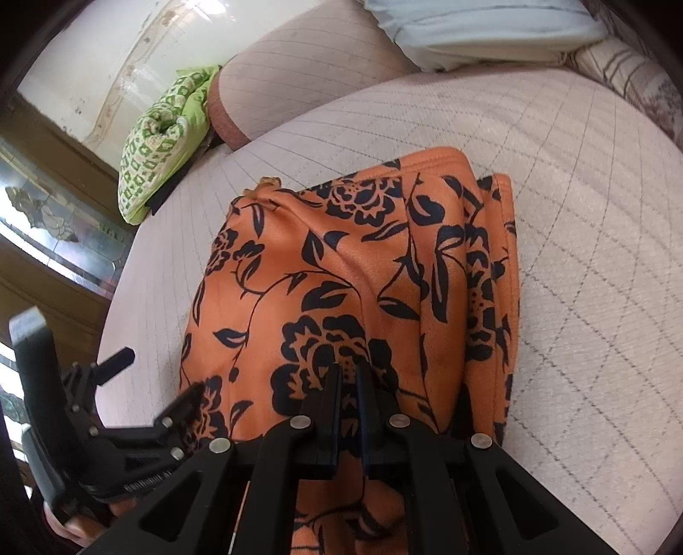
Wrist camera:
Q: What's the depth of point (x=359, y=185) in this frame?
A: 15.8 cm
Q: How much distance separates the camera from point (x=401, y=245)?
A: 12.7 cm
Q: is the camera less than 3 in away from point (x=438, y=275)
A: no
